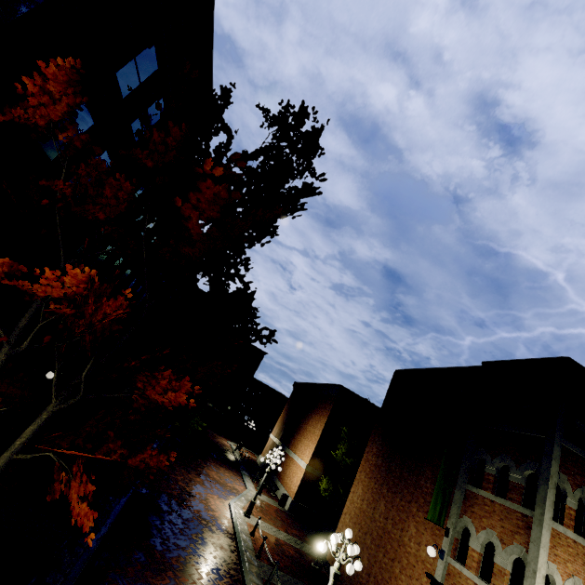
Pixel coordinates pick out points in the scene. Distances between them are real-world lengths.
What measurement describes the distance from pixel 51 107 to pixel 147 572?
40.0ft

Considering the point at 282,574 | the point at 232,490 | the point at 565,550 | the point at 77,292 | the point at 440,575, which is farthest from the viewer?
the point at 232,490

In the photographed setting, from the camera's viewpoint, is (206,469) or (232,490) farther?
(206,469)

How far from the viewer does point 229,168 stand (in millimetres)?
5395

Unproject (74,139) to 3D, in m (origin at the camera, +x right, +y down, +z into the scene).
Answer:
(-3.33, -2.35, 4.56)

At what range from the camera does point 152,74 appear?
9708 millimetres

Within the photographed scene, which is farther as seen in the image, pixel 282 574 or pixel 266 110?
pixel 282 574

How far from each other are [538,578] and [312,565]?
11.4m

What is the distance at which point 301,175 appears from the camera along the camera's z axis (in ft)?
19.1

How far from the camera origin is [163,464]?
5.30 metres

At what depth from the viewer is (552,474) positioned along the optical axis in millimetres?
9307

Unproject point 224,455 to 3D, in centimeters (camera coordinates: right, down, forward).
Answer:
(-700, 1675, 3074)

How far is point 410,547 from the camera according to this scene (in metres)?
12.2

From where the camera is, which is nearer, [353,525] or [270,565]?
[270,565]

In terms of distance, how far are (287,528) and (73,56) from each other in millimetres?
24512

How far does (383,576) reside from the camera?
12618 millimetres

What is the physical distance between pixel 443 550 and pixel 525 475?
4.08 m

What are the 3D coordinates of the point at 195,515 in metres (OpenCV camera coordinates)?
(-4.66, 10.74, 14.38)

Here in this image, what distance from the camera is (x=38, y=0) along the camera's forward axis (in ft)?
18.9

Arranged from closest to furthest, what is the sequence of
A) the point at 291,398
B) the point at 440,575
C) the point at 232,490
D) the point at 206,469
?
the point at 440,575
the point at 232,490
the point at 206,469
the point at 291,398

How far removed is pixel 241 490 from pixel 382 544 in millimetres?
12170

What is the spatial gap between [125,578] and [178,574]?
2.03m

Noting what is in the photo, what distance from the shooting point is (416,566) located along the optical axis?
11.6 metres
